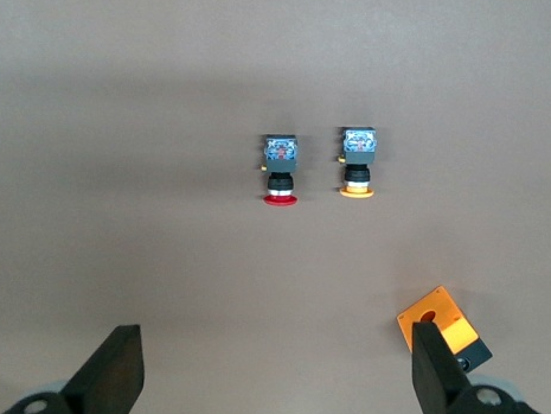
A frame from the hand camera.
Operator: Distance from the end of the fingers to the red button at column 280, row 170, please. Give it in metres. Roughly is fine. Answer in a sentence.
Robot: It measures 0.35 m.
